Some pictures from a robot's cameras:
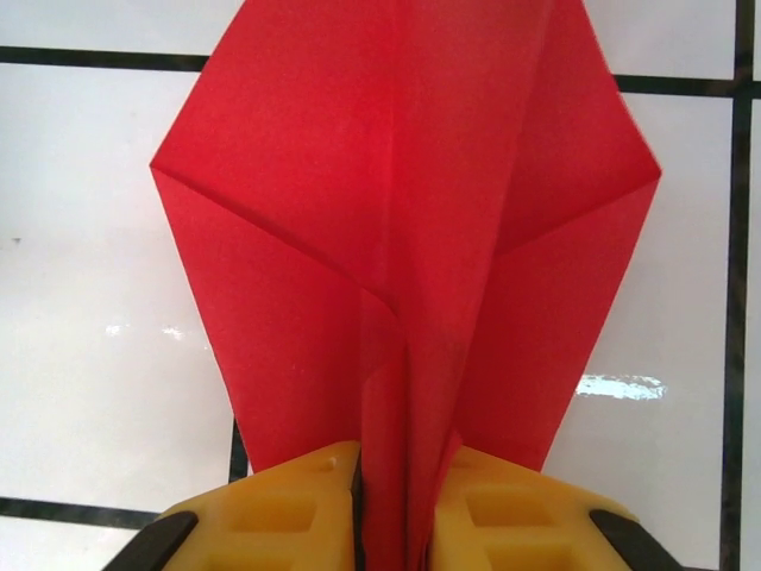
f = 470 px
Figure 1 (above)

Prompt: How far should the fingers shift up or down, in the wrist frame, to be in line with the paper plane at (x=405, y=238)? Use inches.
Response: up by 1.6 inches

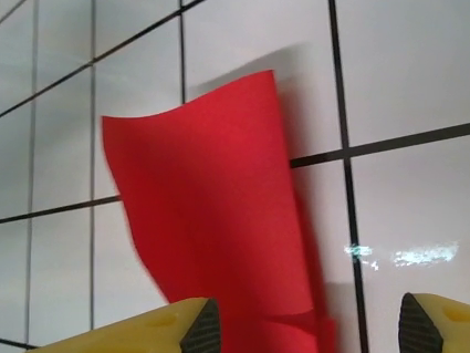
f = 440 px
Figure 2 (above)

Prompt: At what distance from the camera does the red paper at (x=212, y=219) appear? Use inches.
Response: about 8.0 inches

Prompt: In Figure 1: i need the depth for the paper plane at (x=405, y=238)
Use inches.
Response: about 3.7 inches

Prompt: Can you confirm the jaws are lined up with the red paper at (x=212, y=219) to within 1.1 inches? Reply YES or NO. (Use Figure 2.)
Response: NO

